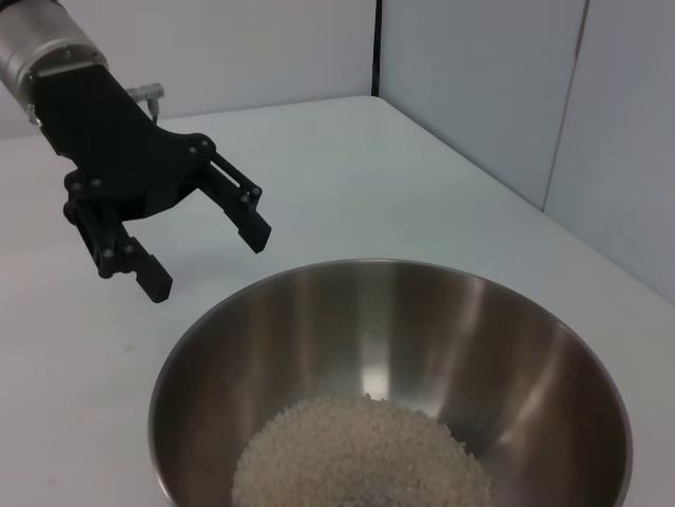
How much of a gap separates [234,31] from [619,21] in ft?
1.575

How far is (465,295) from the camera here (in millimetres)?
375

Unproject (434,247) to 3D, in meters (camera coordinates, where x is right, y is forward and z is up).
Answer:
(0.081, 0.582, 0.007)

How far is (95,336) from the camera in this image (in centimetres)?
46.4

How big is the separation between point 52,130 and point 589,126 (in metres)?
0.433

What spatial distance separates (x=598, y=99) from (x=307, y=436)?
0.377 m

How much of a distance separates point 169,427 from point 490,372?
184 mm

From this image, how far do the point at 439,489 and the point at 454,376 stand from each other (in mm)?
66

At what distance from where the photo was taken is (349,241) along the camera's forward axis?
1.926 feet

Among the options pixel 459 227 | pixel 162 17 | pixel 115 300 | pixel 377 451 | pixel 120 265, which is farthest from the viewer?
pixel 162 17

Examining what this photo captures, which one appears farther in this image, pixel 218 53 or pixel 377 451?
pixel 218 53

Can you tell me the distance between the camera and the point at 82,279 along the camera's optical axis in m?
0.525

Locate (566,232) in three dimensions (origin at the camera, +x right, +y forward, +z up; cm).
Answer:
(21.1, 61.0, 2.1)

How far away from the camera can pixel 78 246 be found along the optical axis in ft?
1.857

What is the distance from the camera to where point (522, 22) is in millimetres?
614

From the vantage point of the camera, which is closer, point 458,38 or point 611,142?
point 611,142

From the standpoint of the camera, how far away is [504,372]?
0.368m

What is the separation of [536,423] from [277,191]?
0.397 metres

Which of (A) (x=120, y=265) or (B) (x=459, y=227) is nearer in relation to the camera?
(A) (x=120, y=265)

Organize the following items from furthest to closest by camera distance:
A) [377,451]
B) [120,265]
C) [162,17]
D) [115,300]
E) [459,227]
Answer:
[162,17], [459,227], [115,300], [377,451], [120,265]

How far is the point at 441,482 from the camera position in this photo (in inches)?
14.29

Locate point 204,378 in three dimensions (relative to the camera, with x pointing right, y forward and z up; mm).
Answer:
(-74, 337, -65)

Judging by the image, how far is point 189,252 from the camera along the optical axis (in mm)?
562
